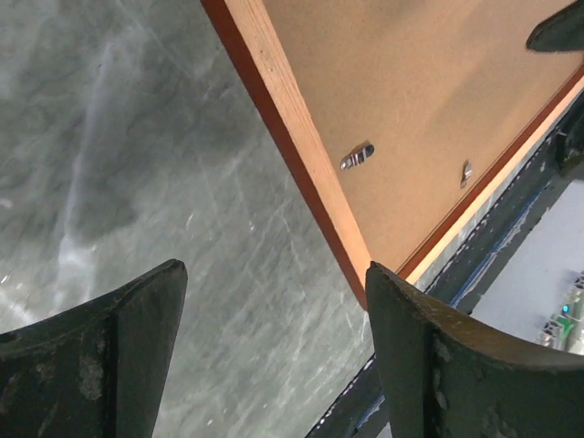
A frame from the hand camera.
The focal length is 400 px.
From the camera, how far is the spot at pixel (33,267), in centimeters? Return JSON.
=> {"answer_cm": 14.8}
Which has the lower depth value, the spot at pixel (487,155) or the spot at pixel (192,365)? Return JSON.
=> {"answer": "spot at pixel (192,365)"}
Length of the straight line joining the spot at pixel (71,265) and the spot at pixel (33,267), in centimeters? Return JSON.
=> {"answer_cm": 1.3}
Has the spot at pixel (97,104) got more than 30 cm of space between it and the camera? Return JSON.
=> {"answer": false}
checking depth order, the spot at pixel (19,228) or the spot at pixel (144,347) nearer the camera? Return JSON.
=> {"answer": "spot at pixel (144,347)"}
